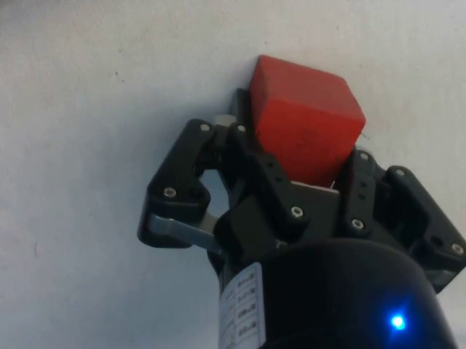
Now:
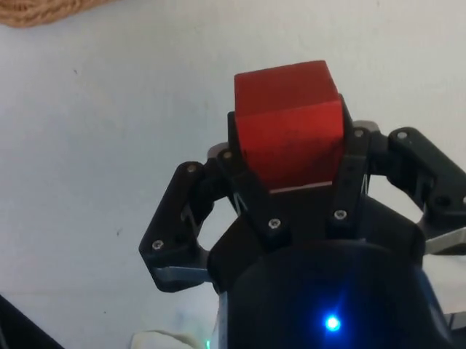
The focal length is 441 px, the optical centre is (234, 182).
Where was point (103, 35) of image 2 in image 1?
out of view
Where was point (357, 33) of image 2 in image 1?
[412, 52]
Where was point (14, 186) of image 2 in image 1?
out of view
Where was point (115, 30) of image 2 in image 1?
out of view
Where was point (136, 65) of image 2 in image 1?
[27, 148]
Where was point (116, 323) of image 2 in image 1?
out of view
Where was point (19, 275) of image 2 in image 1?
out of view
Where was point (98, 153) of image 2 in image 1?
[4, 283]
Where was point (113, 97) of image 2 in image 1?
[3, 202]
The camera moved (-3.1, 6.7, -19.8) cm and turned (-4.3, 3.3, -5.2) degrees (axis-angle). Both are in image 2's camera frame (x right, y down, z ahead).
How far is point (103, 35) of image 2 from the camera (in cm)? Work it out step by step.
In image 1: out of view, so can't triangulate
Depth by eye: about 41.6 cm
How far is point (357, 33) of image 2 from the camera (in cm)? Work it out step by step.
In image 1: (412, 52)
Lens distortion: small
Corrected for the turn = (412, 52) rotated by (4.3, -3.3, 5.2) degrees = (399, 34)
Disparity in x = 399 - 357 = 42 px
Pixels from centre = 399 - 234 = 165 px
Depth = (focal length * move right - pixels from centre * move ahead) / disparity = (441 * (-3.1) - 165 * (-19.8)) / 42 = (-1367.1 - (-3267)) / 42 = 1899.9 / 42 = 45.2 cm
